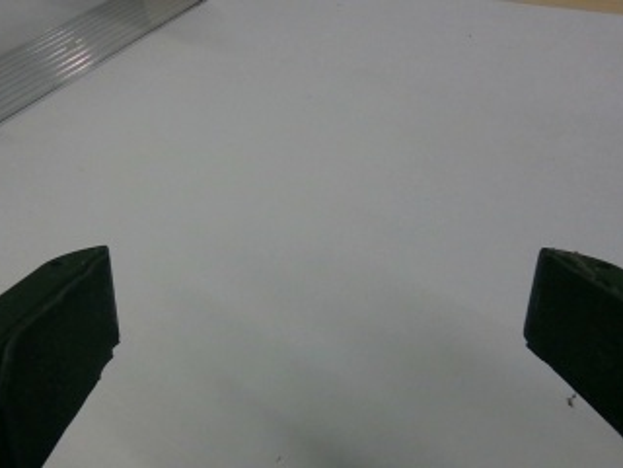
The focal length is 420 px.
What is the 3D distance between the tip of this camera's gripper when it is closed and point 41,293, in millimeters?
65

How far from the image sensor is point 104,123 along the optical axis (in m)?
0.27

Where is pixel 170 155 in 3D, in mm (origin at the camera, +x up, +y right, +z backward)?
(47, -85, -248)

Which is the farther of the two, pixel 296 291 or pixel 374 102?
pixel 374 102

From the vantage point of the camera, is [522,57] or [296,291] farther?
[522,57]

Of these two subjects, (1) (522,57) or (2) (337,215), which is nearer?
(2) (337,215)

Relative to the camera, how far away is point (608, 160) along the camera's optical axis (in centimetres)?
22.5

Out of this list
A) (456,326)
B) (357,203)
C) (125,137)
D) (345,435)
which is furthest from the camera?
(125,137)

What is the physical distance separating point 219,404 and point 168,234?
0.09 metres

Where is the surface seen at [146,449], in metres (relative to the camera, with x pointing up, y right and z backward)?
(-0.077, -0.059, -0.146)

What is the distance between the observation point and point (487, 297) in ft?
0.59

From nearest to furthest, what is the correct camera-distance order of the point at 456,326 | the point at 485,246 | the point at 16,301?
1. the point at 16,301
2. the point at 456,326
3. the point at 485,246

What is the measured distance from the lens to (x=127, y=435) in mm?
149

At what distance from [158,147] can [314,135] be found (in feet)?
0.31

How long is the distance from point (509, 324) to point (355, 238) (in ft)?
0.24

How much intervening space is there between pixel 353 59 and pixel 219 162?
13.2 centimetres

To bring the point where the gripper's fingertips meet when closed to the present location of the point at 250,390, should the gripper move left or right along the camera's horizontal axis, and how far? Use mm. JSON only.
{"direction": "left", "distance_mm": 24}

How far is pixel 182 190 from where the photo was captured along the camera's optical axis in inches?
8.97

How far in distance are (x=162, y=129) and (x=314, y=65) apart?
11.7 cm

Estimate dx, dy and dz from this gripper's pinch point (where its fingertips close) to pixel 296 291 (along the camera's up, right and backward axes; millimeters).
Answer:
(-19, -7, -71)

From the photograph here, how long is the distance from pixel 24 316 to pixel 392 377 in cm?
12.9

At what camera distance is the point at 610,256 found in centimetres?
18.9

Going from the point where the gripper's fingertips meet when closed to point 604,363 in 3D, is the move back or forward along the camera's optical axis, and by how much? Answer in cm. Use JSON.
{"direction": "back", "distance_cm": 3.7}

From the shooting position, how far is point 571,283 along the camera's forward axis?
8.2cm

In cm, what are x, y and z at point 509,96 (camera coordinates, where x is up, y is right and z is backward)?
(8.3, 11.9, -26.3)

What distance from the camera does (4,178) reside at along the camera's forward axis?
0.24 metres

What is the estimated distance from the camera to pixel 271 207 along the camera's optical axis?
216 millimetres
